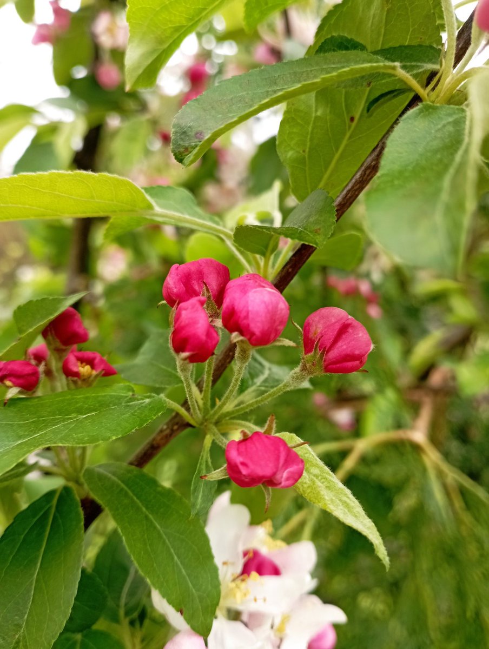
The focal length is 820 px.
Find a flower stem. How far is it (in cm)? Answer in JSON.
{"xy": [272, 393], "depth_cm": 18.1}
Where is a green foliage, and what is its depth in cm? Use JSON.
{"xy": [263, 96], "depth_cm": 16.5}
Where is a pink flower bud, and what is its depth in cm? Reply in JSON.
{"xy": [263, 461], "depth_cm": 16.2}
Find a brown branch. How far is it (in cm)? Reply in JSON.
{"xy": [281, 282], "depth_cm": 19.7}
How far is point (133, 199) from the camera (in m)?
0.190
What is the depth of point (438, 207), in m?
0.140
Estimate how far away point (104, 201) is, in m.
0.185
